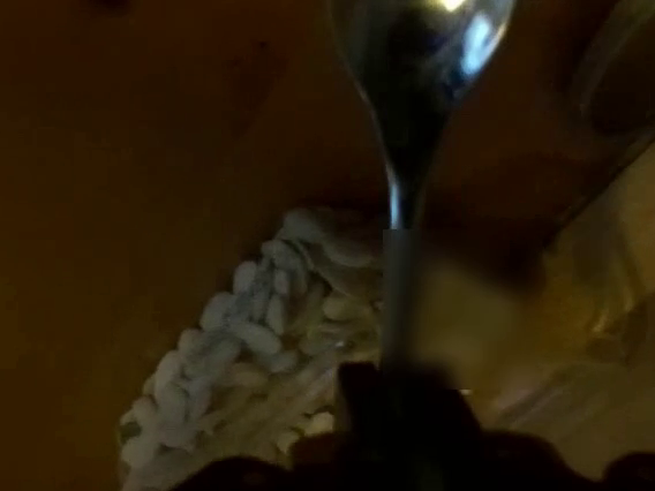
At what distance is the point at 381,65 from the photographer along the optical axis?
147 mm

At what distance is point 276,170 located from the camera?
0.839 feet

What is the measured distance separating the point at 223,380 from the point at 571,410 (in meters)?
0.132

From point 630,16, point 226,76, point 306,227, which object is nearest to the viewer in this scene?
point 226,76

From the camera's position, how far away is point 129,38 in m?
0.199

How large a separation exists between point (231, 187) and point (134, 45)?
6.4 cm

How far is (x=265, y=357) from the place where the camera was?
0.272 m

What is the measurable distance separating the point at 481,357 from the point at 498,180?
63 millimetres

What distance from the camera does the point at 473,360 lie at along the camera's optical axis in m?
0.309

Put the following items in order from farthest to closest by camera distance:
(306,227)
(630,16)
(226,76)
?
1. (306,227)
2. (630,16)
3. (226,76)

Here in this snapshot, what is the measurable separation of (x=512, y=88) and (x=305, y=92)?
69 mm

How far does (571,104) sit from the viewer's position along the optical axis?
0.273 metres

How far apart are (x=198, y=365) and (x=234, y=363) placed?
2.0 centimetres

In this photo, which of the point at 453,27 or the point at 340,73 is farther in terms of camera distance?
the point at 340,73

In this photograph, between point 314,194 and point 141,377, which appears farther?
point 141,377

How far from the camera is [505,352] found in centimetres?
31.3

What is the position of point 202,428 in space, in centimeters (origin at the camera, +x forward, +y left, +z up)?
(28.4, 4.3, -6.3)

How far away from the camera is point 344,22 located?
5.78 inches

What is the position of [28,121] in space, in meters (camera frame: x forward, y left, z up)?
(0.205, 0.074, 0.031)

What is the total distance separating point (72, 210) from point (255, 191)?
0.185 ft

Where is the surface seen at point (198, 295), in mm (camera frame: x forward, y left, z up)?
(292, 45, -18)

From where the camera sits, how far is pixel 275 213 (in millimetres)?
273
